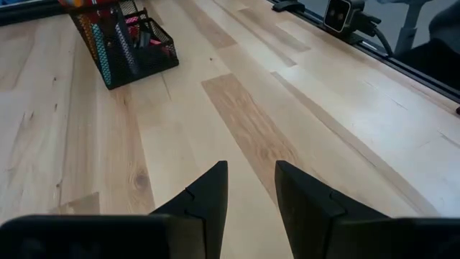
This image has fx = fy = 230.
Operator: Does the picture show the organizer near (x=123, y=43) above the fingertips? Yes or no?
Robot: Yes.
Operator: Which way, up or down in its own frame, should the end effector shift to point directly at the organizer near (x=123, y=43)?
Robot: Move the gripper up.
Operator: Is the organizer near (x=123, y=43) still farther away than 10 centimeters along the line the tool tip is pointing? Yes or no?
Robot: Yes
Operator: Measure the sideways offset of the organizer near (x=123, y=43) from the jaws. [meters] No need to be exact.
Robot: Estimate: 0.15 meters left.
